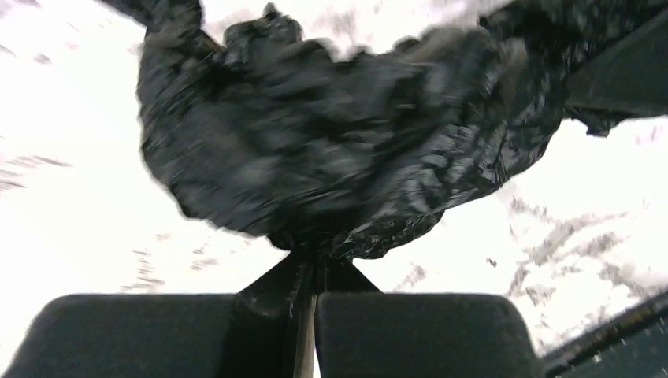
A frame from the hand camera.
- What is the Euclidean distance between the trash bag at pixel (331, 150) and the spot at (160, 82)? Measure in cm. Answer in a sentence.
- distance from the trash bag at pixel (331, 150) to the spot at (160, 82) is roughly 6.1 cm
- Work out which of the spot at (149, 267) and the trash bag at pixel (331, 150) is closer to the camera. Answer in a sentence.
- Between the spot at (149, 267) and the trash bag at pixel (331, 150), the lens is nearest to the trash bag at pixel (331, 150).
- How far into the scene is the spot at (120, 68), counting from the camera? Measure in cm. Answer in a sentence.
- Judging by eye, the spot at (120, 68) is 21.0 cm from the camera.
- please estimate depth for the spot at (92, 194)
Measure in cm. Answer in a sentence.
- The spot at (92, 194) has a depth from the camera of 21.8 cm.
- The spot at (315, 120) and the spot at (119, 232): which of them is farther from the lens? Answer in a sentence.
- Measured from the camera, the farther of the spot at (315, 120) and the spot at (119, 232) is the spot at (119, 232).
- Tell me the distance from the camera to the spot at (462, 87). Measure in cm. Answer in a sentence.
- The distance from the camera to the spot at (462, 87) comes out to 11.1 cm.
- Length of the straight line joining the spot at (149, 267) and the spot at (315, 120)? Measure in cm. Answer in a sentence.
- Going straight from the spot at (149, 267) to the spot at (315, 120) covers 18.4 cm.
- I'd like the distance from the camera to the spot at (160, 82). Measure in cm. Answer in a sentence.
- The distance from the camera to the spot at (160, 82) comes out to 11.1 cm.
